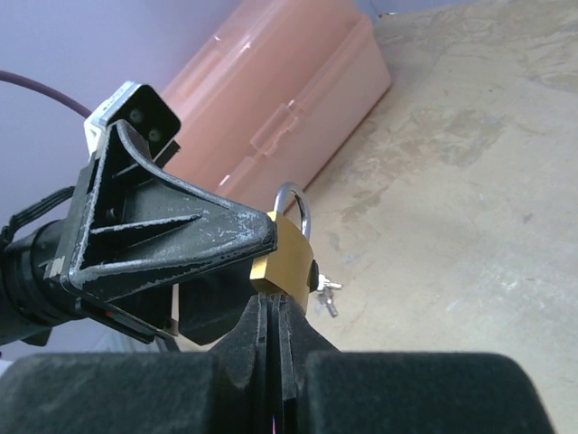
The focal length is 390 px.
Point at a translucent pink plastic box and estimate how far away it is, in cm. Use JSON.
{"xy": [282, 83], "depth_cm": 51.2}
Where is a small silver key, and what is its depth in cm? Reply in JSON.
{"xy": [327, 300], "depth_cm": 45.2}
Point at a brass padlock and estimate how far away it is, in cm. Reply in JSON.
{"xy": [279, 275], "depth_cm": 15.1}
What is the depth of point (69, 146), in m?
0.61
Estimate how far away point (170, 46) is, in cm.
63.5
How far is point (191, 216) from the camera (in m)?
0.17
